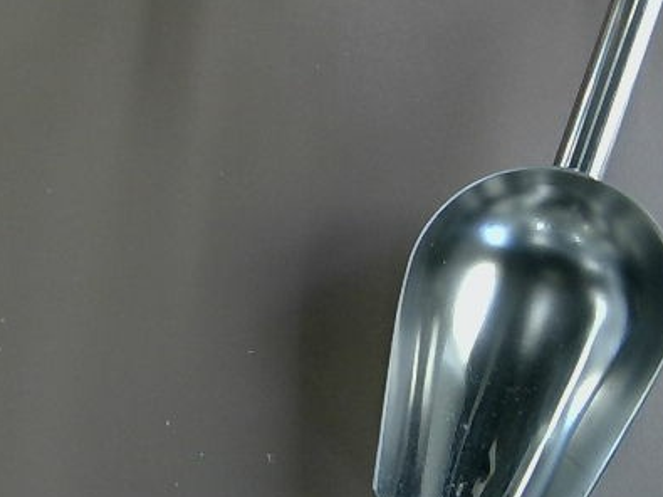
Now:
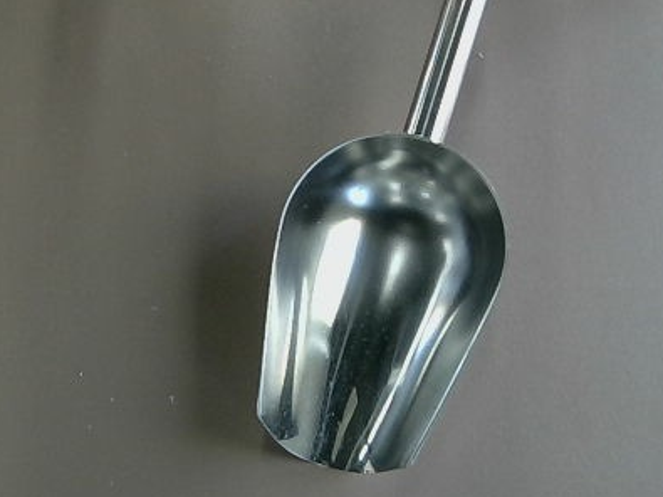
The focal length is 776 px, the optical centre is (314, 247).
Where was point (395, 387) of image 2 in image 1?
[534, 461]
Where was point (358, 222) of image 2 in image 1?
[493, 266]
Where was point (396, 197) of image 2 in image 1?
[540, 238]
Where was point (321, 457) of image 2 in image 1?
out of view
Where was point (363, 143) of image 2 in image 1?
[505, 176]
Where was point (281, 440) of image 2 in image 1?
out of view
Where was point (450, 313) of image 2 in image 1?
[603, 380]
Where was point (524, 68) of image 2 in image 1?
out of view
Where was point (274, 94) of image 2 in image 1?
[392, 110]
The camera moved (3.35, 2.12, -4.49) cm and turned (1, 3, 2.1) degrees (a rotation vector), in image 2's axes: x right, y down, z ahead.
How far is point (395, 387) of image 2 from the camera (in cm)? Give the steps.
Match in image 1: (534, 461)
Lens distortion: small
Corrected for the turn = (534, 461) rotated by (-1, -3, -2.1) degrees = (499, 465)
Disparity in x = 499 - 395 = 104 px
Pixels from centre = 499 - 314 = 185 px
Depth = (focal length · move right - pixels from centre · move ahead) / disparity = (776 · 3.35 - 185 · (-4.49)) / 104 = (2599.6 - (-830.65)) / 104 = 3430.25 / 104 = 33.0 cm
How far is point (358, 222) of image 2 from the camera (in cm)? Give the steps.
Match in image 1: (493, 266)
Lens distortion: small
Corrected for the turn = (493, 266) rotated by (-1, -3, -2.1) degrees = (452, 274)
Disparity in x = 452 - 358 = 94 px
Pixels from centre = 452 - 314 = 138 px
Depth = (focal length · move right - pixels from centre · move ahead) / disparity = (776 · 3.35 - 138 · (-4.49)) / 94 = (2599.6 - (-619.62)) / 94 = 3219.22 / 94 = 34.2 cm
